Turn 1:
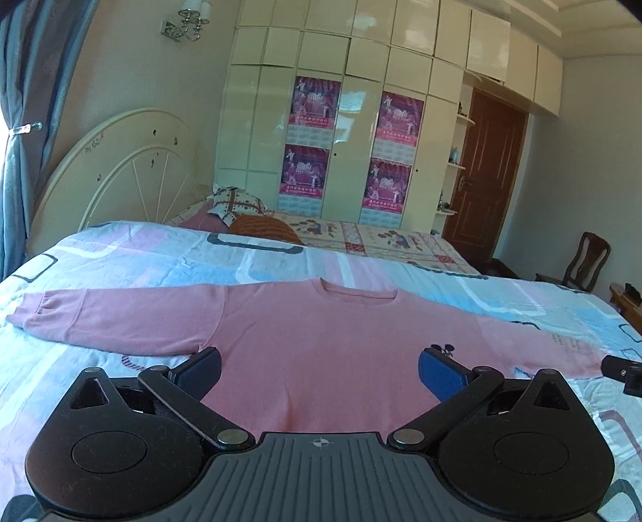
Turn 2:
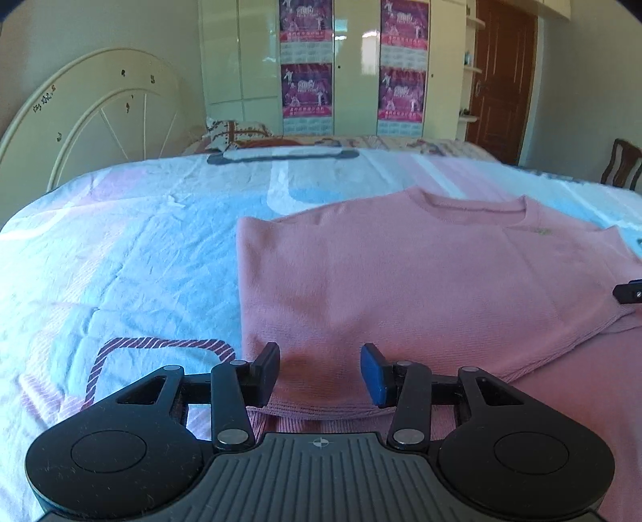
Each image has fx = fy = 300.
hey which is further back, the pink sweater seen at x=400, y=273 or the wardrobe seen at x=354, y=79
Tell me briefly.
The wardrobe is further.

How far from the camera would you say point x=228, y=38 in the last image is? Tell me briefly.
5.1 ft or so.

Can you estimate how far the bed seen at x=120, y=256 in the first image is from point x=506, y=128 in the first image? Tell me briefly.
Just about 12.3 ft.

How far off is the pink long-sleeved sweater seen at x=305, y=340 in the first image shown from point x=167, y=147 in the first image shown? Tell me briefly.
Around 4.8 ft, point to point.

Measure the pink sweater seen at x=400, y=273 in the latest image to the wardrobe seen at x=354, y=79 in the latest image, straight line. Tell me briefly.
Just about 7.3 ft.

